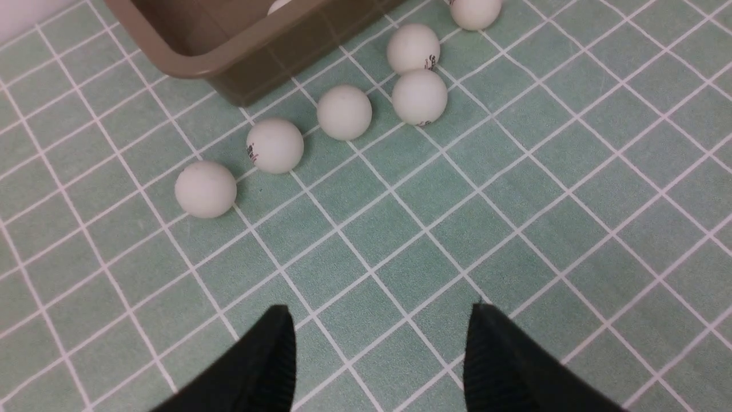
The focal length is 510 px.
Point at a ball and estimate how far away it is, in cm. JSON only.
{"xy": [413, 47], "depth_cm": 37.7}
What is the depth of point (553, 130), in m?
0.381
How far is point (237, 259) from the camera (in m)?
0.357
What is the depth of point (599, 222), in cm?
35.1
